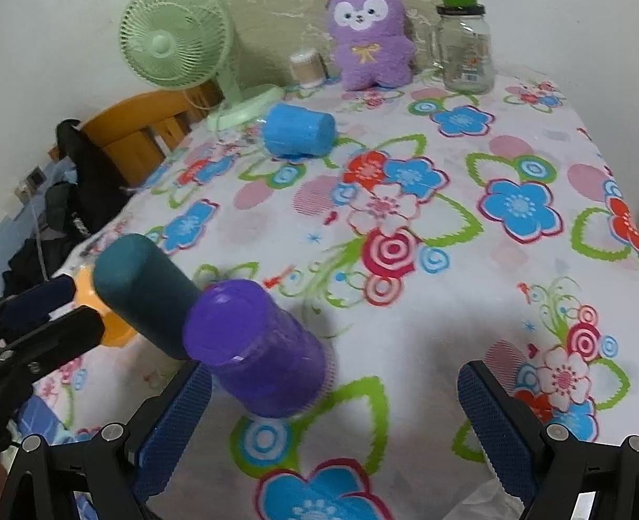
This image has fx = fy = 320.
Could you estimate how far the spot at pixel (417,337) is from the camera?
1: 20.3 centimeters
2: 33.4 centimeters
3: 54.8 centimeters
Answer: 1
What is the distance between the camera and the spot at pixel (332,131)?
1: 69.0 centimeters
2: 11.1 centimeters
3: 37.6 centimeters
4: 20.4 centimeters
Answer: 3
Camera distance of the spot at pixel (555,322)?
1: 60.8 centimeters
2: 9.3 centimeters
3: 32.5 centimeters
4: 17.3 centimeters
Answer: 4
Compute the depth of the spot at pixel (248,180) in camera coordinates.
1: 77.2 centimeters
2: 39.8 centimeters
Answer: 2
